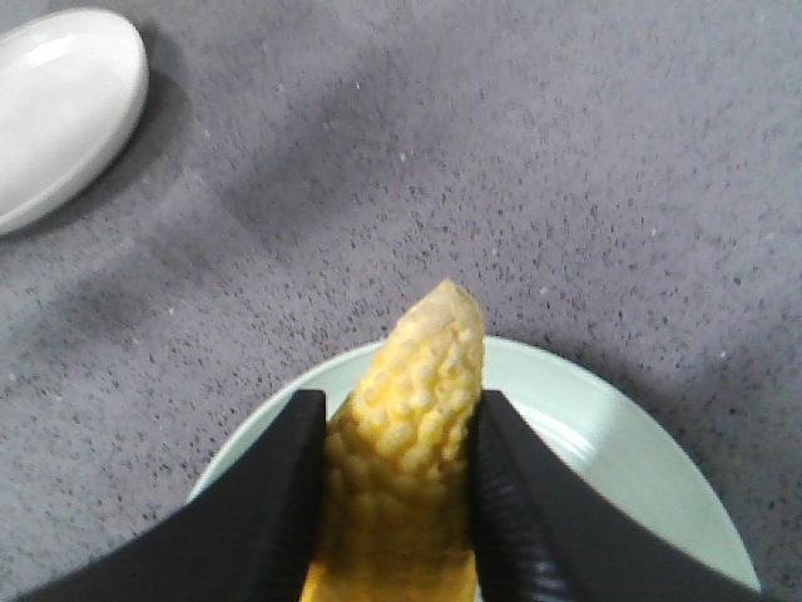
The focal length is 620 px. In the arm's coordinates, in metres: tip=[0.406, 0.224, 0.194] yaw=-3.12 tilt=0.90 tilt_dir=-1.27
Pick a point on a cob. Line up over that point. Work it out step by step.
Cob: pixel (394, 536)
Where the gripper would land: (508, 521)
Offset right in the image ≈ 0.005 m (measured parallel to the ground, though from here the point appears left of the landing spot)
Offset up in the image ≈ -0.020 m
Image right, in the arm's axes = (cos(yaw), sin(yaw)) = (cos(-3.12), sin(-3.12)) = (-1.000, -0.022)
Image up, in the arm's axes = (-sin(yaw), cos(yaw)) = (0.022, -1.000)
Move = offset right × image right + offset up × image up = 0.005 × (-1.000, -0.022) + (-0.020) × (0.022, -1.000) = (-0.005, 0.020) m
Goal = tip + move = (0.406, 0.224) + (-0.005, 0.020) = (0.401, 0.244) m
Distance to move = √((-0.005)² + 0.020²) = 0.021 m
Already lined up (within 0.02 m)? 0.021 ≥ 0.02, so no
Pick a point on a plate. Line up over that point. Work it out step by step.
Plate: pixel (603, 435)
Where the gripper would land: (508, 521)
Offset right in the image ≈ 0.038 m
Offset up in the image ≈ 0.024 m
Image right, in the arm's axes = (cos(yaw), sin(yaw)) = (cos(-3.12), sin(-3.12)) = (-1.000, -0.022)
Image up, in the arm's axes = (-sin(yaw), cos(yaw)) = (0.022, -1.000)
Move = offset right × image right + offset up × image up = 0.038 × (-1.000, -0.022) + 0.024 × (0.022, -1.000) = (-0.037, -0.025) m
Goal = tip + move = (0.406, 0.224) + (-0.037, -0.025) = (0.369, 0.199) m
Distance to move = √((-0.037)² + (-0.025)²) = 0.045 m
Already lined up (within 0.02 m)? 0.045 ≥ 0.02, so no
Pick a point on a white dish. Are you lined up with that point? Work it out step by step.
White dish: pixel (73, 65)
Where the gripper would land: (508, 521)
Offset right in the image ≈ -0.283 m
Offset up in the image ≈ 0.311 m
Image right, in the arm's axes = (cos(yaw), sin(yaw)) = (cos(-3.12), sin(-3.12)) = (-1.000, -0.022)
Image up, in the arm's axes = (-sin(yaw), cos(yaw)) = (0.022, -1.000)
Move = offset right × image right + offset up × image up = -0.283 × (-1.000, -0.022) + 0.311 × (0.022, -1.000) = (0.290, -0.305) m
Goal = tip + move = (0.406, 0.224) + (0.290, -0.305) = (0.696, -0.081) m
Distance to move = √(0.290² + (-0.305)²) = 0.421 m
Lined up (within 0.02 m)? 0.421 ≥ 0.02, so no
